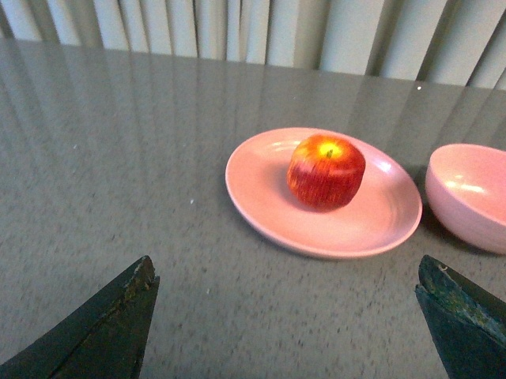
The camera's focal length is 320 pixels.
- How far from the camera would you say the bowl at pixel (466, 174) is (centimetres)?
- ~34.8 cm.
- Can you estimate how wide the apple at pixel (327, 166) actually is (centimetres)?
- ~6.6 cm.
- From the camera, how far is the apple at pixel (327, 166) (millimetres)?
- ~272 mm.
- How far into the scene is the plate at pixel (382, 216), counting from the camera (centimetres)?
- ~31.4 cm.
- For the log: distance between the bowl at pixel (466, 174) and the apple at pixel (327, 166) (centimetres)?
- ~18.9 cm.
